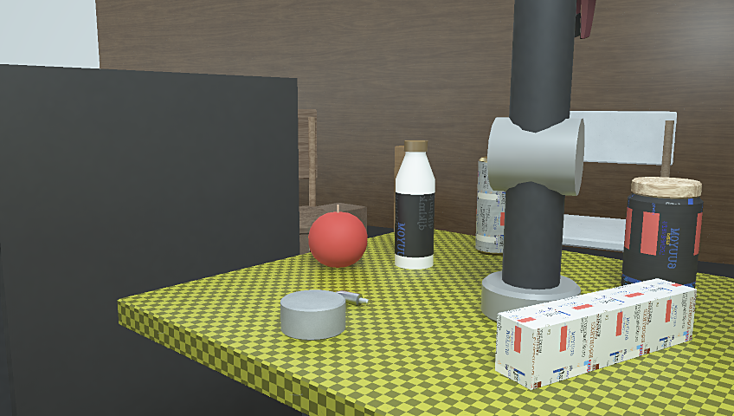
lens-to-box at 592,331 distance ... 0.472 m
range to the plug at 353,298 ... 0.629 m
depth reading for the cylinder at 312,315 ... 0.534 m
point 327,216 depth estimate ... 0.766 m
